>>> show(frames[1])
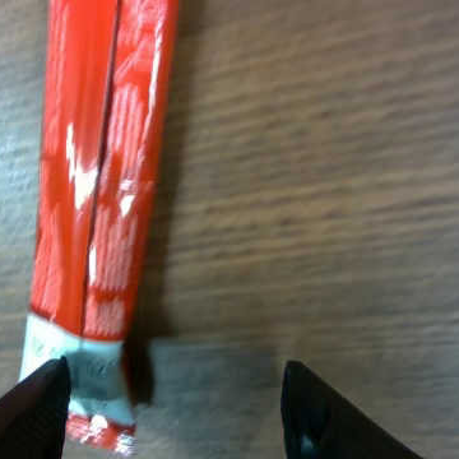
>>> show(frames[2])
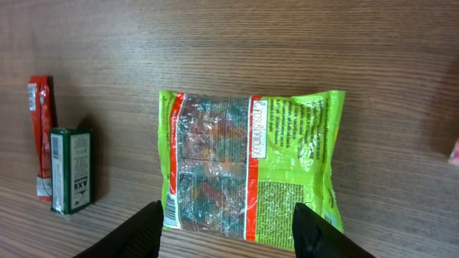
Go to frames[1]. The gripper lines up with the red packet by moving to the left.
